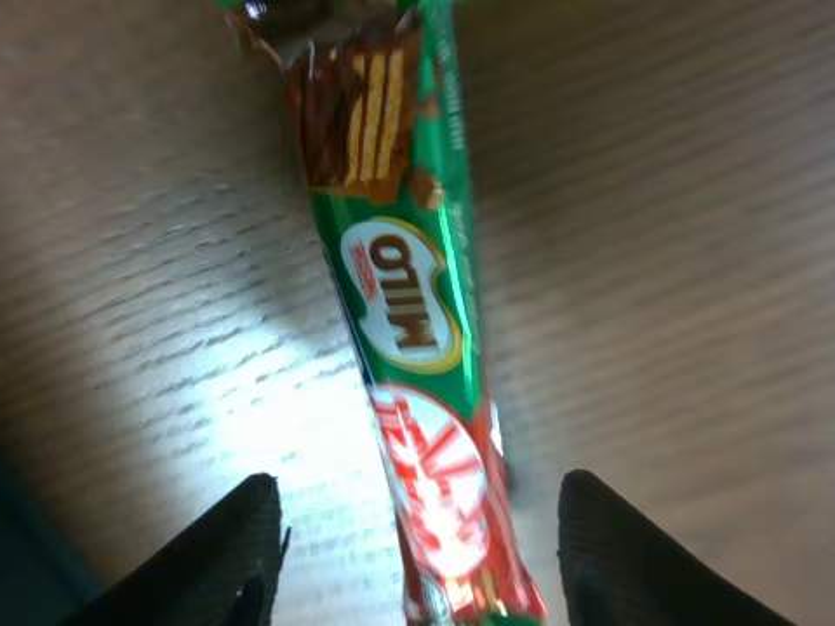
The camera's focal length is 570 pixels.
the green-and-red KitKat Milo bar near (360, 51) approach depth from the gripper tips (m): 0.015
